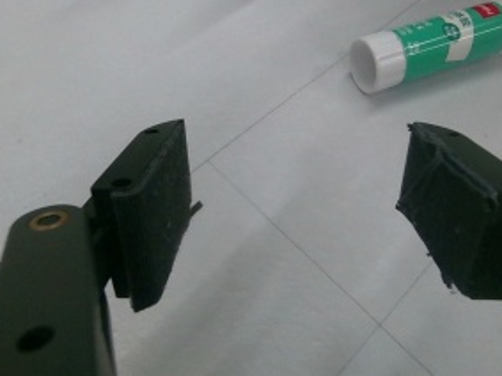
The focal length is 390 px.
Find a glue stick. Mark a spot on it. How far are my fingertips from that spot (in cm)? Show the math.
Where the fingertips would meet: at (288, 169), depth ≈ 10.8 cm
Glue stick: at (400, 55), depth ≈ 16.4 cm
Forward = object depth - fingertip depth = 16.4 - 10.8 = 5.6 cm
Right of the fingertips ≈ 5.0 cm
Down from the fingertips ≈ -5.1 cm
Total distance = √(forward² + right² + down²) = √(5.6² + 5.0² + (-5.1)²) = 9.1 cm
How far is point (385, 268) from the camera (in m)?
0.142
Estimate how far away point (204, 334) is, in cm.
13.0
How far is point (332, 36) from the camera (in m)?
0.200
